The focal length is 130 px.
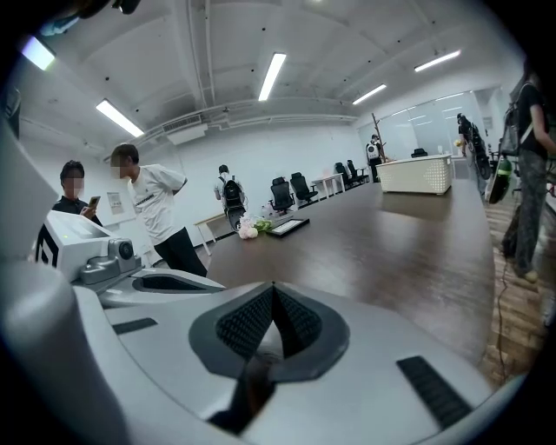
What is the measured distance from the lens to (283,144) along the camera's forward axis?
11.841ft

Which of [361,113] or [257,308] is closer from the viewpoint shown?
[257,308]

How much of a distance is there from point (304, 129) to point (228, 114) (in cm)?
235.3

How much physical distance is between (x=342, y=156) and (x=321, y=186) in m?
1.581

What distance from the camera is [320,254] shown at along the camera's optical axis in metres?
0.287

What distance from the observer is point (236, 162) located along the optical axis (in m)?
3.325

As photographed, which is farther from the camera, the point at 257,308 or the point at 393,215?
the point at 393,215

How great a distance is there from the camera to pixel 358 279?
7.10 inches

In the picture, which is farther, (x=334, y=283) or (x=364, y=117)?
(x=364, y=117)

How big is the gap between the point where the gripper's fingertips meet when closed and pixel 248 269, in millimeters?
233

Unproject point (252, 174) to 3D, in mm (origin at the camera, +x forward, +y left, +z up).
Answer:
(3472, 681, 1245)

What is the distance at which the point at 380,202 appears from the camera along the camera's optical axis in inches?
17.76

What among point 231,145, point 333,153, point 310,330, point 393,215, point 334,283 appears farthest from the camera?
point 333,153

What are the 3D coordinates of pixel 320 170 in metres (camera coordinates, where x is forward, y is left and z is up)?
(4.017, -1.398, 1.586)

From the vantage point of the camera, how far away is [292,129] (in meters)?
3.625

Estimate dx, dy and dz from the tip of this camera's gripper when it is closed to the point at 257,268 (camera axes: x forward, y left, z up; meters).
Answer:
(0.207, 0.042, -0.068)

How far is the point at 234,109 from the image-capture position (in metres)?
2.677

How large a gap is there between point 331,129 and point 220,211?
15.187ft

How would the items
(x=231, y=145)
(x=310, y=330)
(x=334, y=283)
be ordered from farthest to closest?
1. (x=231, y=145)
2. (x=334, y=283)
3. (x=310, y=330)

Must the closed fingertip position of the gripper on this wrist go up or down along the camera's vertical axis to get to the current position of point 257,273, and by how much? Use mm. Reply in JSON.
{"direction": "down", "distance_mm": 72}

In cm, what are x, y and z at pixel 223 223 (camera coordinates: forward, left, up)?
(343.6, 145.9, -11.8)

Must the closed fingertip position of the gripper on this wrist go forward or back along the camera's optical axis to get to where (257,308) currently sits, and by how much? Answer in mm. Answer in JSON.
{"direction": "back", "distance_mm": 25}

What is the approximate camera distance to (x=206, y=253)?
2827 mm

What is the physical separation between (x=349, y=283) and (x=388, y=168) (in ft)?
2.032

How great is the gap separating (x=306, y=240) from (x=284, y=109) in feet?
14.093

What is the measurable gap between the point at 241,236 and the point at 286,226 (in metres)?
0.202

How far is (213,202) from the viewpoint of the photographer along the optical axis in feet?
10.737
